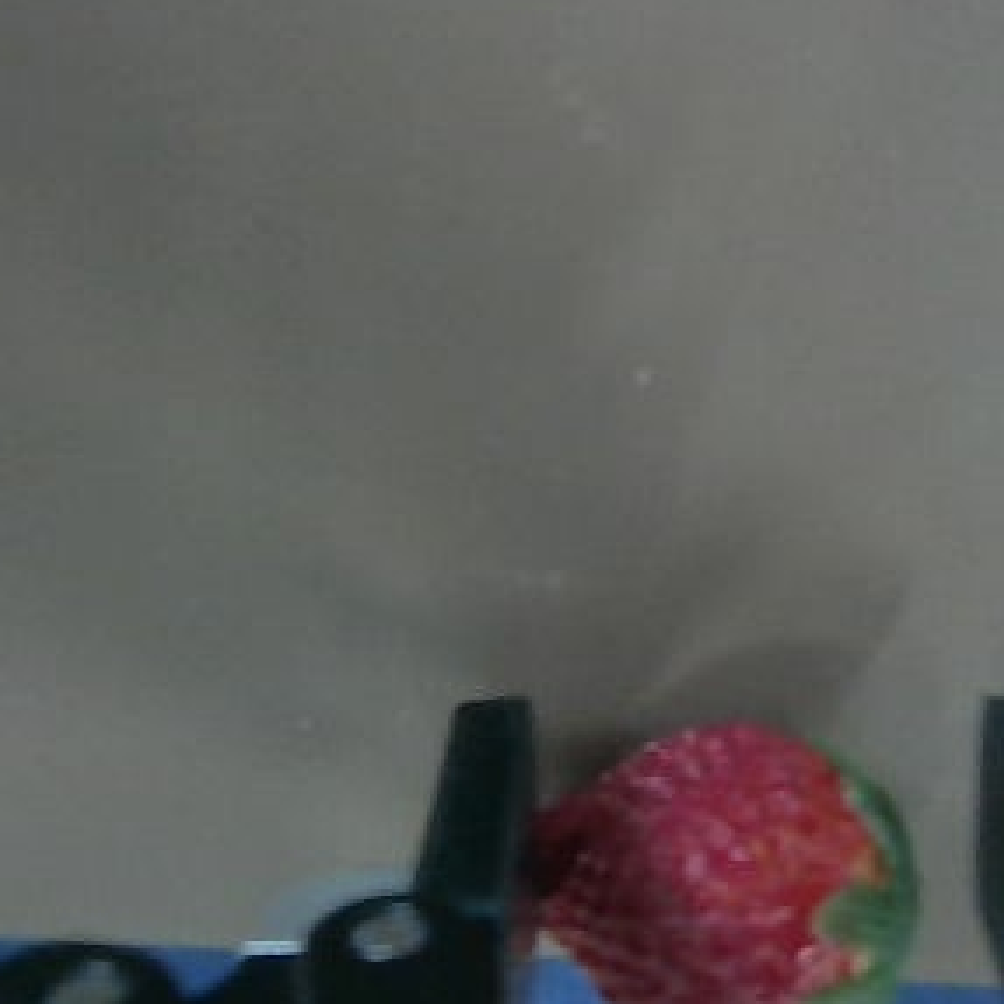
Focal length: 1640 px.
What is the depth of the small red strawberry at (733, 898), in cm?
15.5
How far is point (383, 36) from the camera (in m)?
0.122
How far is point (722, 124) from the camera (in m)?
0.128
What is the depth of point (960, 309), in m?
0.140
